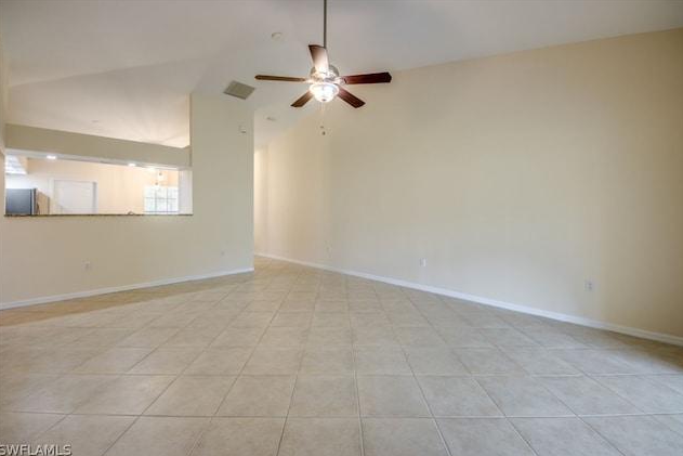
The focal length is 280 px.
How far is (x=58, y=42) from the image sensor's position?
3.02m

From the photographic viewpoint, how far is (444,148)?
4199 mm

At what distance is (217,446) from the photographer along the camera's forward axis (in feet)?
4.73

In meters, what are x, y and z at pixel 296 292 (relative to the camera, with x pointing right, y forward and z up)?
(-0.70, 4.34, -1.00)

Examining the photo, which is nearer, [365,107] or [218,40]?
[218,40]

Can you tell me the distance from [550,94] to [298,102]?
118 inches

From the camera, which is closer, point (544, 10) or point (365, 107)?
point (544, 10)

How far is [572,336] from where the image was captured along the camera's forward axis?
9.33 feet

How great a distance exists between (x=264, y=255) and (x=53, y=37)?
5.98 meters

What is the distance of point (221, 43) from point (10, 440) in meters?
4.13

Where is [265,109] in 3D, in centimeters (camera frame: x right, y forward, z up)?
(-157, 585, 244)

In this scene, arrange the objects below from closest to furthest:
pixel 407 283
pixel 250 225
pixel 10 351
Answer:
pixel 10 351 < pixel 407 283 < pixel 250 225

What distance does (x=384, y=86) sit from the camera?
4.88 m

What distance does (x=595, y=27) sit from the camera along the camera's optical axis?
9.43ft

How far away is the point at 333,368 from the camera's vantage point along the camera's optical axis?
2185 millimetres

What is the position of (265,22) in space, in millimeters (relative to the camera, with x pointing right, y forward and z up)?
(-885, 3306, 2403)

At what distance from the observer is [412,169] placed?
4.60 meters

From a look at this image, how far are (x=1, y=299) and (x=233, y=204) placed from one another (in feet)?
10.6

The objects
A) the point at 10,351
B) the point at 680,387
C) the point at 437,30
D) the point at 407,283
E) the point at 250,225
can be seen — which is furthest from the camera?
the point at 250,225

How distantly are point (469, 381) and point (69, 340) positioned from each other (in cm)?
350

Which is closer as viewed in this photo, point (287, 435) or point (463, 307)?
point (287, 435)

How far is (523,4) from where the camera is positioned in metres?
2.73

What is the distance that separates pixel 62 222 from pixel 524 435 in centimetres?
547
